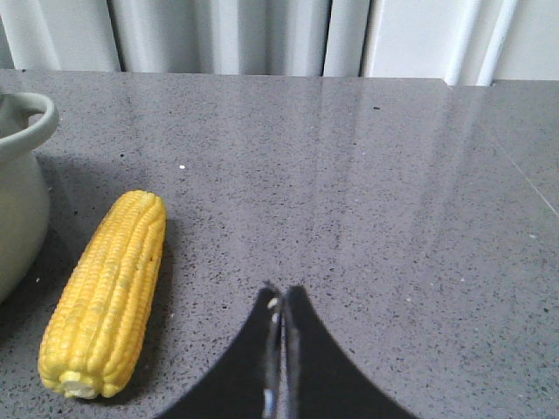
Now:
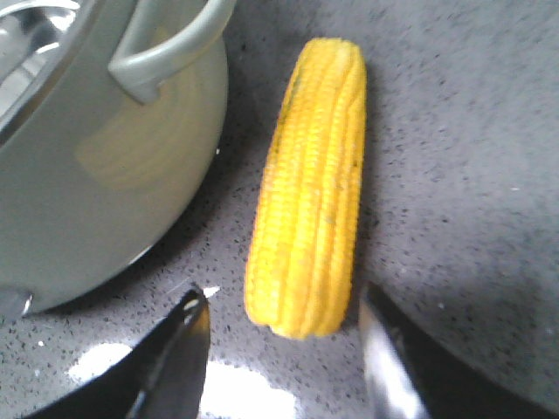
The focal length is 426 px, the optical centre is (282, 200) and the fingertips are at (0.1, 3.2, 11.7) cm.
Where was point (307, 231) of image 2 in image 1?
[104, 291]
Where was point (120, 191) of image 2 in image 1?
out of view
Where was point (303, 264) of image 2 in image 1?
[96, 310]
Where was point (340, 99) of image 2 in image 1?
[142, 219]
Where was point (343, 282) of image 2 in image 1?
[132, 335]
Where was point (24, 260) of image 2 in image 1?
out of view
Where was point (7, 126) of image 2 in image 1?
out of view
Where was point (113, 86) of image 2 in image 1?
out of view
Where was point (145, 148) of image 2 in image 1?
out of view
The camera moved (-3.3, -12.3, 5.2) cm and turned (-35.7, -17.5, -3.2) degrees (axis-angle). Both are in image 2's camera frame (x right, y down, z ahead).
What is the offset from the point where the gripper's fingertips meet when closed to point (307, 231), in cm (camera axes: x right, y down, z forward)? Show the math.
In image 1: (104, 291)
Lens distortion: small
Without the rotation = (104, 291) rotated by (35.7, 17.5, 3.2) degrees = (243, 8)
Shift in y = 8 - 231 = -223 px
Pixels from centre = 8 - 200 = -192 px
Depth = (focal length × move down - pixels from centre × move ahead) / shift = (426 × (-12.3) - (-192) × 5.2) / (-223) = (-5239.8 - (-998.4)) / (-223) = -4241.4 / (-223) = 19.0 cm
Right of the camera = (x - centre x) × depth / focal length = (307 - 282) × 19.0 / 426 = 1.1 cm
Down from the camera = (y - centre y) × depth / focal length = (231 - 200) × 19.0 / 426 = 1.4 cm
From the fingertips = (right, down, depth) - fingertips = (1.1, 1.4, 19.0) - (0.1, 3.2, 11.7) = (1.0, -1.8, 7.3) cm
Between the fingers? no
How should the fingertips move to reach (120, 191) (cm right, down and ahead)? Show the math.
In image 1: out of view, so can't triangulate
Depth by eye ≈ 18.0 cm
Right of the camera = (x - centre x) × depth / focal length = (120 - 282) × 18.0 / 426 = -6.8 cm
Down from the camera = (y - centre y) × depth / focal length = (191 - 200) × 18.0 / 426 = -0.4 cm
From the fingertips = (right, down, depth) - fingertips = (-6.8, -0.4, 18.0) - (0.1, 3.2, 11.7) = (-6.9, -3.6, 6.3) cm
Between the fingers? no
